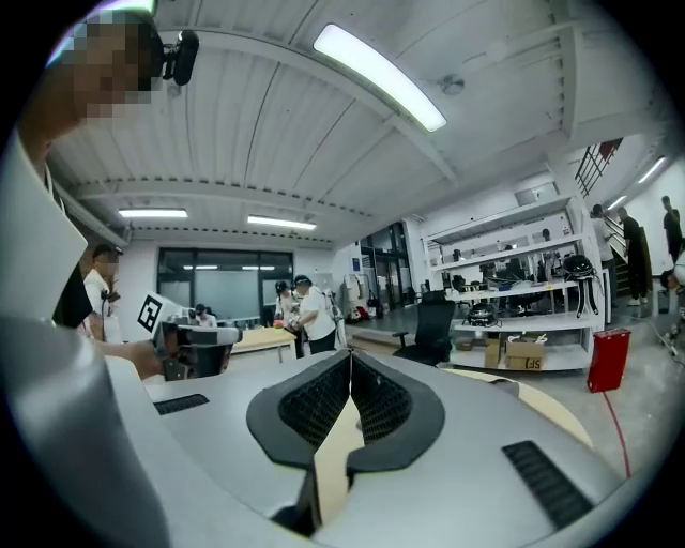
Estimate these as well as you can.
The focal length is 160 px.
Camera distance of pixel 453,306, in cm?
165.9 centimetres

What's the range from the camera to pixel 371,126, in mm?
1297 millimetres

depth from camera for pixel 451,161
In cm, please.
178.0 centimetres

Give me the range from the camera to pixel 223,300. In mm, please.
3206 millimetres

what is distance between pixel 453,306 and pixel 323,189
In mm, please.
2407 millimetres

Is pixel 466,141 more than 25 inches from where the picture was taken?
Yep

